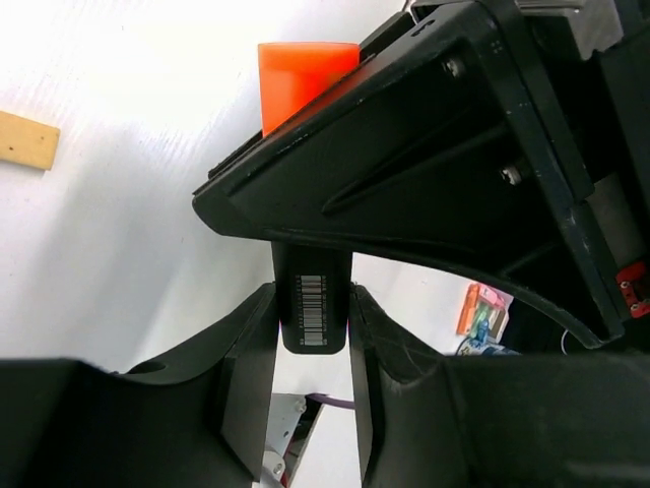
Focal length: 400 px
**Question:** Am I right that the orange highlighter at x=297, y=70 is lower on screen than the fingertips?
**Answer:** No.

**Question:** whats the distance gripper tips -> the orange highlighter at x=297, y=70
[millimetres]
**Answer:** 83mm.

